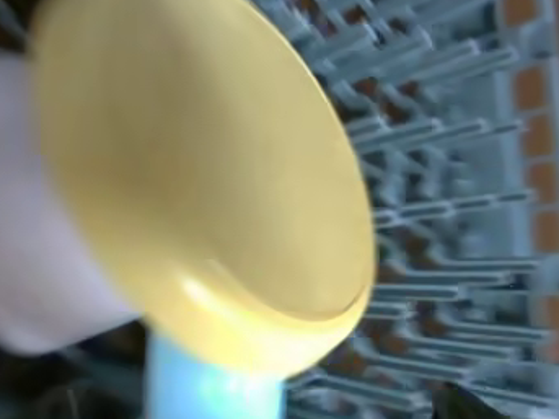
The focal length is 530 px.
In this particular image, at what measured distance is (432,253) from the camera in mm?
452

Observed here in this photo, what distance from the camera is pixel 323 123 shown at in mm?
209

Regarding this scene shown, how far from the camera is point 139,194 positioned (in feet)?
0.480

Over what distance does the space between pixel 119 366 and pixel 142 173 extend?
0.163 m

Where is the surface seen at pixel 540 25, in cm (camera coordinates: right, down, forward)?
(20.9, -14.8, 44.7)

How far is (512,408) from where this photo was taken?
445 mm

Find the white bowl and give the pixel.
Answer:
(7, 225)

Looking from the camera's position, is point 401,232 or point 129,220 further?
point 401,232

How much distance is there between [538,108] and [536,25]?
6.6 centimetres

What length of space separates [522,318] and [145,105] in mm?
430

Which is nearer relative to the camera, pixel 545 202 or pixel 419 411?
pixel 419 411

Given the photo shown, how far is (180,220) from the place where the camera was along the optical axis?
0.487 feet

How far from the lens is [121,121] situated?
14.8 cm

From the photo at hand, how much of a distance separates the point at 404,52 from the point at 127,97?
0.323m

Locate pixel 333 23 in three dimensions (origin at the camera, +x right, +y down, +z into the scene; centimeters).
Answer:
(3.8, -13.2, 38.9)

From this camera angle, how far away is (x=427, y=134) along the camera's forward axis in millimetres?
457

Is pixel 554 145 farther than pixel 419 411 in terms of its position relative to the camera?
Yes

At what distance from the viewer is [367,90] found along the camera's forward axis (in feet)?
1.384
